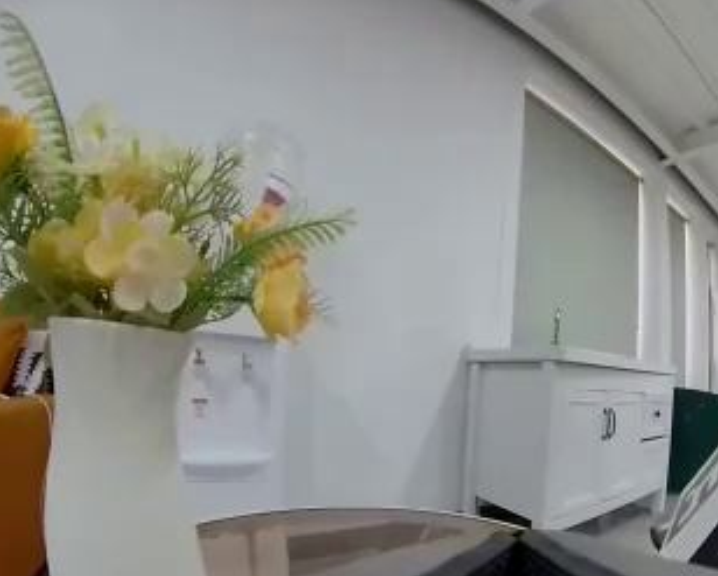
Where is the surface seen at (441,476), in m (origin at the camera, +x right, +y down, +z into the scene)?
(0.291, 0.769, 1.293)

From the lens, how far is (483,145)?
5.591ft

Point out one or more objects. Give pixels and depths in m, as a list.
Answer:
- white cabinet (572,432): 0.977 m

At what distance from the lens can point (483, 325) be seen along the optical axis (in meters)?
1.50

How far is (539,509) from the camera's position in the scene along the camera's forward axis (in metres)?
0.91

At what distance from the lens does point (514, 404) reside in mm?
1108

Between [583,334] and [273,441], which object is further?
[583,334]

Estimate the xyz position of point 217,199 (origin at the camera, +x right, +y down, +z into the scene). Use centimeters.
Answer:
(-7.7, -4.8, 20.4)

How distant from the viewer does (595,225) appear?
6.637 ft

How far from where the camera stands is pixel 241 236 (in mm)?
188

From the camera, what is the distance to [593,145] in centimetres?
218.6

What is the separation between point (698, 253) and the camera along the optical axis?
234.0 centimetres

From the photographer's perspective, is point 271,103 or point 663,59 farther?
point 663,59

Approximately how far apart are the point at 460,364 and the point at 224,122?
129.1 cm

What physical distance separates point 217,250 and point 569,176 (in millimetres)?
2402

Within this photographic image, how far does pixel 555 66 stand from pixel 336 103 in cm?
172.5

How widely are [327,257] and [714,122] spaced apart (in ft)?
10.59
